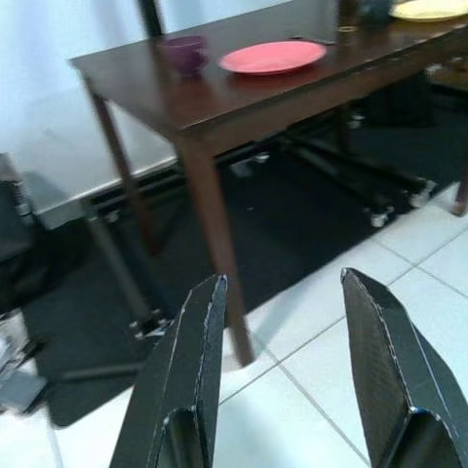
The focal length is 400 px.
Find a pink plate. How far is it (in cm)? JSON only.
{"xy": [287, 56], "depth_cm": 80.7}
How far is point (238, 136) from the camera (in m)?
0.631
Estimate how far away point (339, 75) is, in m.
0.693
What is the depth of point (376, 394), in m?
0.080
